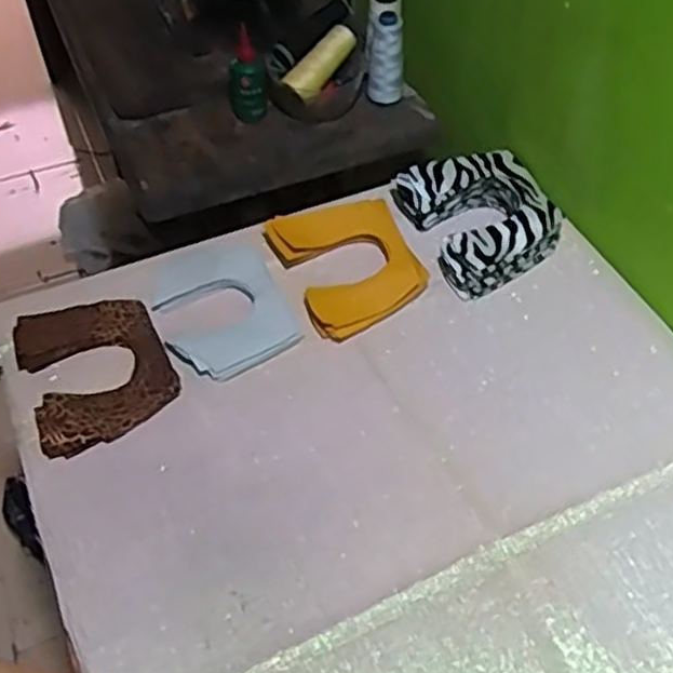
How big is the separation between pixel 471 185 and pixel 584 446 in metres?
0.31

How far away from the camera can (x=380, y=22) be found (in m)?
0.98

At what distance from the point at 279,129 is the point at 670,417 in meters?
0.58

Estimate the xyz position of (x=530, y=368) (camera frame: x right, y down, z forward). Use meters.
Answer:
(0.185, 0.031, 0.765)

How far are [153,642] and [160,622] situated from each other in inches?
0.60

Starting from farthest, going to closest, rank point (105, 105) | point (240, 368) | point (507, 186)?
point (105, 105) > point (507, 186) > point (240, 368)

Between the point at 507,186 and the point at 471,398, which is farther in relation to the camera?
the point at 507,186

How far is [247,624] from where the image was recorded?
2.028 feet

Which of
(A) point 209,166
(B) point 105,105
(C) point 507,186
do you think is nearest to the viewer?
(C) point 507,186

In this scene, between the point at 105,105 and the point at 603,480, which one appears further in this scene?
the point at 105,105

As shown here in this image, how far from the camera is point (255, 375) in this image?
2.501 ft

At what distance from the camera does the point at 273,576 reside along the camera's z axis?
639 mm

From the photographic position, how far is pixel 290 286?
0.82 metres

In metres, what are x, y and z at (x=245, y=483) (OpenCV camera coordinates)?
(-0.076, 0.123, 0.682)

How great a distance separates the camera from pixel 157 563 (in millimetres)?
649

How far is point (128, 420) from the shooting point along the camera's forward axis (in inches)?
28.63

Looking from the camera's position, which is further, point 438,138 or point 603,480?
point 438,138

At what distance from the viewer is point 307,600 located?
0.63 meters

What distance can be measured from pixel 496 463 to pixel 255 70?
1.863 feet

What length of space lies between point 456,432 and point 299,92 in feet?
1.62

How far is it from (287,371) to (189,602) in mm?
228

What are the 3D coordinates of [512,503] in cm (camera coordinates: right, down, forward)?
(14.7, 14.0, 67.6)

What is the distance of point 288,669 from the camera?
0.59 m
